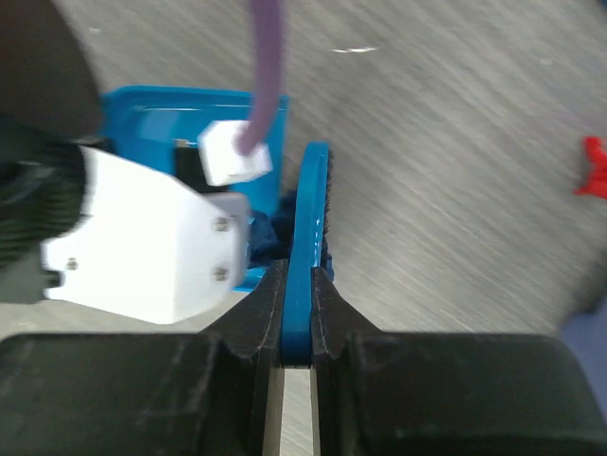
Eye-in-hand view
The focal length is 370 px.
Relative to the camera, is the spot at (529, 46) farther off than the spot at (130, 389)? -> yes
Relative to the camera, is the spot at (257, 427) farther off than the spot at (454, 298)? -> no
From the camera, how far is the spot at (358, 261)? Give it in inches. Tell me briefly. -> I'd estimate 9.8 in.
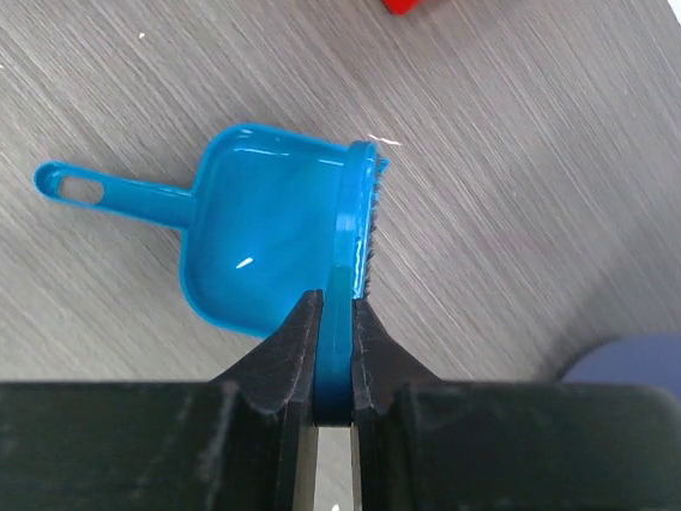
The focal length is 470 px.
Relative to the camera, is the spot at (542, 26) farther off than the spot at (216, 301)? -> yes
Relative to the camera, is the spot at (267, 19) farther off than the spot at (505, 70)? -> no
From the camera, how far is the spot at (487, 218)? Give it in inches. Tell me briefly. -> I'd estimate 13.5 in.
